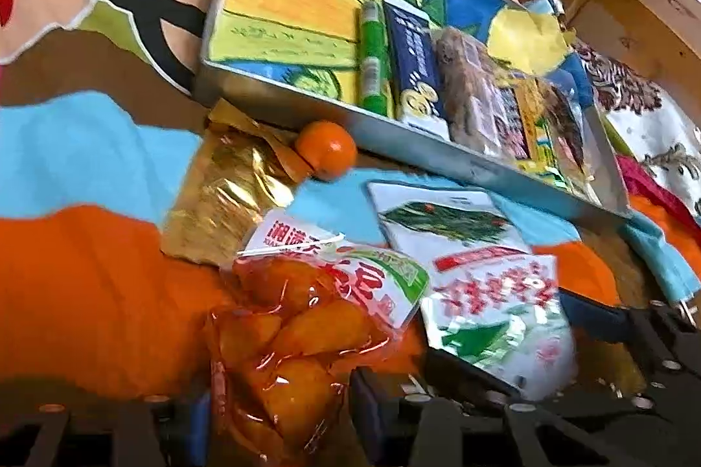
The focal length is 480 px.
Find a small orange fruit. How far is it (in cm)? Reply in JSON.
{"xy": [325, 150], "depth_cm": 24.8}
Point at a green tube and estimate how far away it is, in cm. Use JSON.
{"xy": [373, 52], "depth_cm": 30.0}
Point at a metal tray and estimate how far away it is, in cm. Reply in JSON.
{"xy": [446, 159], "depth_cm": 28.0}
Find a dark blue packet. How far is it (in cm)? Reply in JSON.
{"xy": [416, 69], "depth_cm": 32.2}
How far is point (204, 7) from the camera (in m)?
0.282
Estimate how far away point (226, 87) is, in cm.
24.0
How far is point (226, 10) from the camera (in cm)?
28.6
